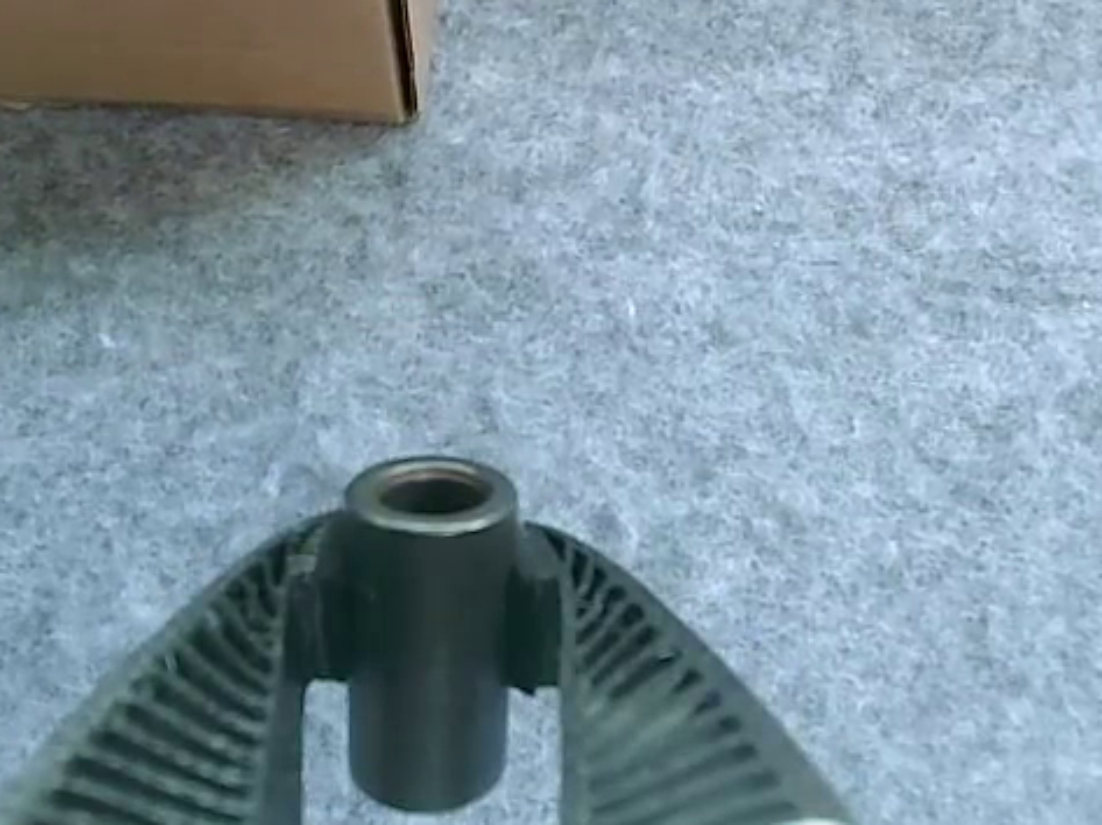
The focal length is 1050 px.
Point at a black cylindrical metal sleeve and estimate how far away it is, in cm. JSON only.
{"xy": [422, 544], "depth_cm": 10.6}
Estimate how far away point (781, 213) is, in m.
0.20
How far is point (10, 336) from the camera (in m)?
0.20
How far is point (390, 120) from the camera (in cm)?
20.9
